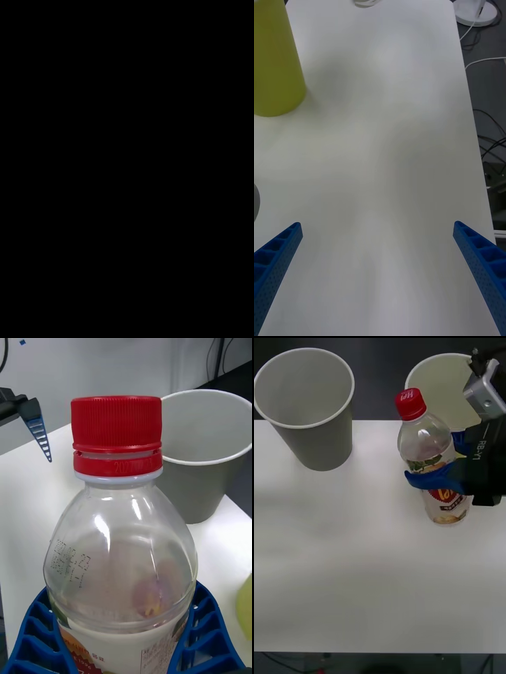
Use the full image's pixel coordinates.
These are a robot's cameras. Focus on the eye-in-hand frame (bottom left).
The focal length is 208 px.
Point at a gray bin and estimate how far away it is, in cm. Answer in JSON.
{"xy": [204, 484], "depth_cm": 35.3}
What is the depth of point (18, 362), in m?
1.264
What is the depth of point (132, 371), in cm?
164.1
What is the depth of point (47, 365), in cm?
133.7
